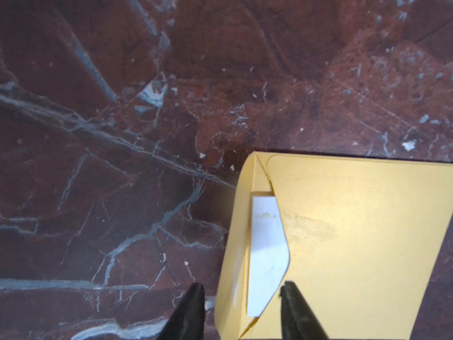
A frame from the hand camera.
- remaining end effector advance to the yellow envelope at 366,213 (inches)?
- 1.2in more.
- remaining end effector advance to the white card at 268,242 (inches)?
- 1.0in more.
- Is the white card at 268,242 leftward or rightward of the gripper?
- Right, judging by the image.
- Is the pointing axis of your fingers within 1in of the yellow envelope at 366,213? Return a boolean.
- false
